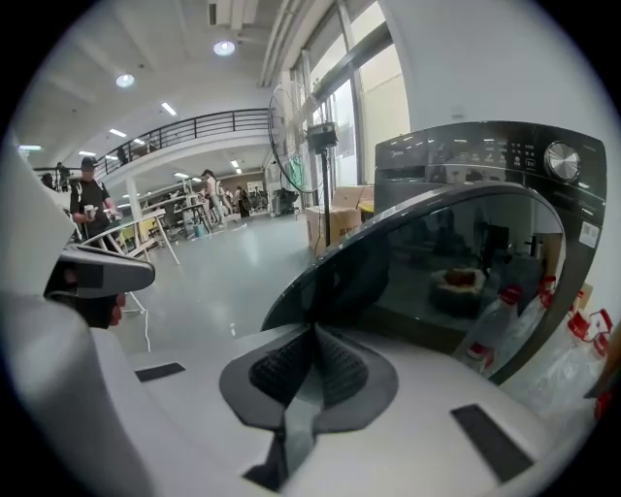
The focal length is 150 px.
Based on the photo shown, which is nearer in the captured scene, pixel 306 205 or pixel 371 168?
pixel 371 168

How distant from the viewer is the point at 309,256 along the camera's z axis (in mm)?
1639

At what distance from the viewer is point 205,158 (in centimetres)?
389.2

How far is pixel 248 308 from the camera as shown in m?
0.976

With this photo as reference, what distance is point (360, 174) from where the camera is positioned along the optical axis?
1.923 metres

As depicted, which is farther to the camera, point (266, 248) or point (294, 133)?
point (294, 133)

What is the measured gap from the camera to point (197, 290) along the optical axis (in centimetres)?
119.3

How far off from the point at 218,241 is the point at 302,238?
1802mm

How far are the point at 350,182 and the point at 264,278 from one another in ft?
6.343

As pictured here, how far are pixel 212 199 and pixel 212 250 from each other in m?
2.196

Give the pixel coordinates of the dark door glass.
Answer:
[416, 262]

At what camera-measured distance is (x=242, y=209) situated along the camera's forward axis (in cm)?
479.9

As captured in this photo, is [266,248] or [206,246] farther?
[206,246]

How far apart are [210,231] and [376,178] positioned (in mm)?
4198

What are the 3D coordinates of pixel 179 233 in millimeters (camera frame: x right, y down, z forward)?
(-4480, -557, 3789)

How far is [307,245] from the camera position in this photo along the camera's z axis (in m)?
1.962

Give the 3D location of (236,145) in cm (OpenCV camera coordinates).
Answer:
(-249.4, -335.2, 373.1)

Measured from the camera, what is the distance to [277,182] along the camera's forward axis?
4646mm
